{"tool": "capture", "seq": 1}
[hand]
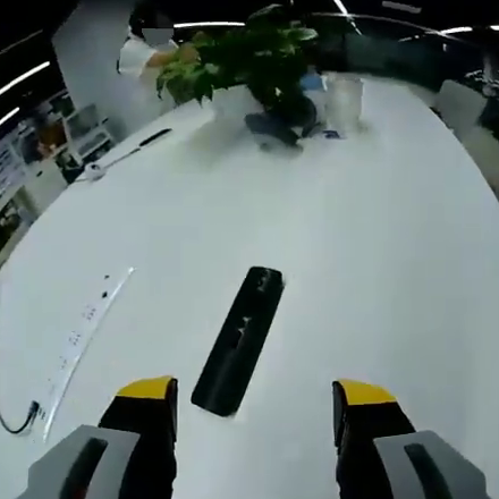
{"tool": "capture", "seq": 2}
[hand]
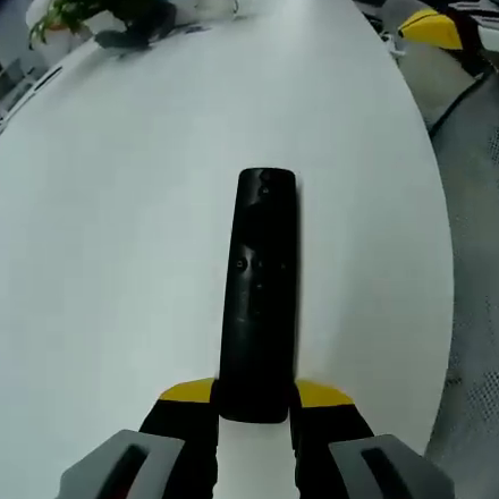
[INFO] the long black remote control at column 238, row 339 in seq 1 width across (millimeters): 42
